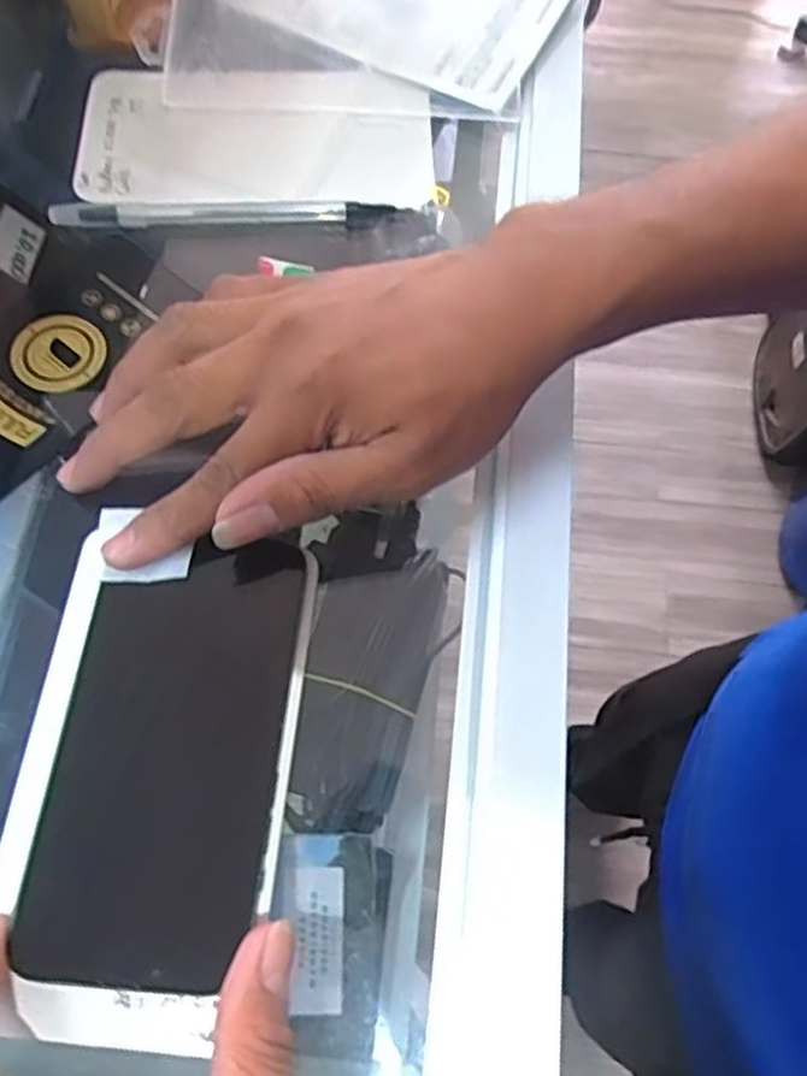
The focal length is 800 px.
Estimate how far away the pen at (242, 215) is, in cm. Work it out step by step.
Opposite edges: (48, 215), (378, 217)
True span parallel to the image plane ~ 14.5 cm
Apparent span = sqrt((378 - 48)**2 + (217 - 215)**2) = 330 px
Distance from the camera = focal length * true span / apparent span = 800 * 14.5 / 330 = 35.2 cm
